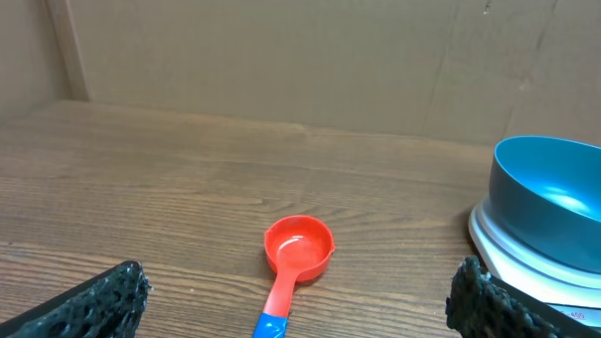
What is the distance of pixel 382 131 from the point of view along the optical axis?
606 millimetres

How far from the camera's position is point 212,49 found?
0.57m

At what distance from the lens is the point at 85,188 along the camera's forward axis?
15.75 inches

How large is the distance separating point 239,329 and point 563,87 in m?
0.63

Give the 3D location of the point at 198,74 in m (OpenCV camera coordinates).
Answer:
(-0.187, -0.174, 0.590)

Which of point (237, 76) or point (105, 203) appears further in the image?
point (237, 76)

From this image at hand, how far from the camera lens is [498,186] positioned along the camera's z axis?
31.0 centimetres

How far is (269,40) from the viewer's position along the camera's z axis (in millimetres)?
549

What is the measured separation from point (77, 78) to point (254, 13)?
0.37 m

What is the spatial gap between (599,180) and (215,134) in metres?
0.52

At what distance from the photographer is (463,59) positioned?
1.742 feet

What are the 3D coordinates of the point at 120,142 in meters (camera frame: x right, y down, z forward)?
(-0.283, -0.042, 0.507)

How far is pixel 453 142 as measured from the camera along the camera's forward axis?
1.931 ft

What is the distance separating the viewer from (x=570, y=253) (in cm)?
26.6

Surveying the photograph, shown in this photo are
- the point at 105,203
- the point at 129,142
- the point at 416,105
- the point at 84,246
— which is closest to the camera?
the point at 84,246

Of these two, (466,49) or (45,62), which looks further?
(45,62)

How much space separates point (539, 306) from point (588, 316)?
283 mm

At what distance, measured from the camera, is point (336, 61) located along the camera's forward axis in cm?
55.4

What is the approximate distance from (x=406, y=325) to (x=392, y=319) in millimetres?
12

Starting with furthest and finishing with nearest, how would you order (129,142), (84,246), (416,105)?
1. (416,105)
2. (129,142)
3. (84,246)

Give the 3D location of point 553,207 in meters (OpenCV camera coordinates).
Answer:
(0.204, 0.031, 0.256)

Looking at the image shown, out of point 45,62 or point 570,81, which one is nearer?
point 570,81

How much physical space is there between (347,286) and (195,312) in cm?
13.4
